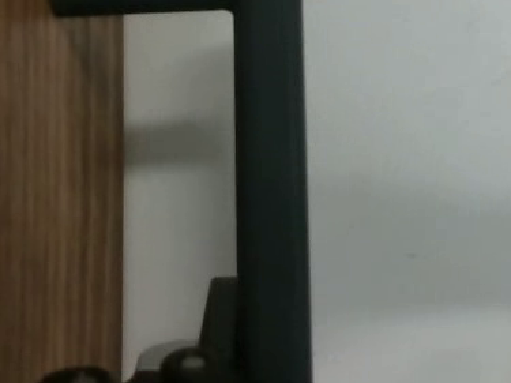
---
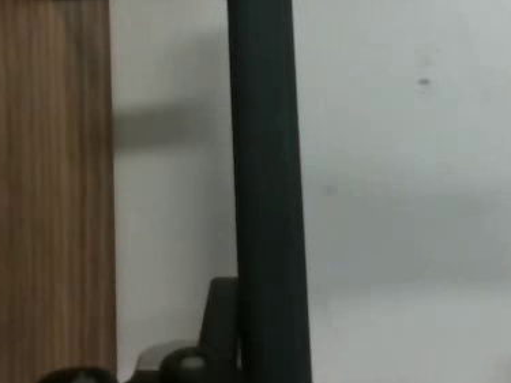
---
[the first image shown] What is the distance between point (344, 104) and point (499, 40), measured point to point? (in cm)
4.8 cm.
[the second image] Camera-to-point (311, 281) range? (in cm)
24.5 cm.
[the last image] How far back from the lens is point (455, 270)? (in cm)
24.1 cm.
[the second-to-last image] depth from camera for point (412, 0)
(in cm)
23.7 cm.
